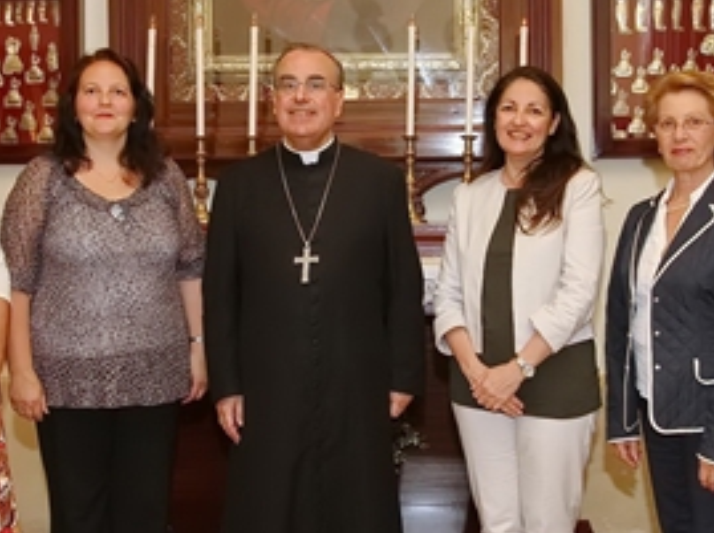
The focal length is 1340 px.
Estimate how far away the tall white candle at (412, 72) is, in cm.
401.6
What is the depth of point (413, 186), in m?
4.26
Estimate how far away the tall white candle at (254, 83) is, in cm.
411.7
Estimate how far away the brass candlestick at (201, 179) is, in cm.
426.2
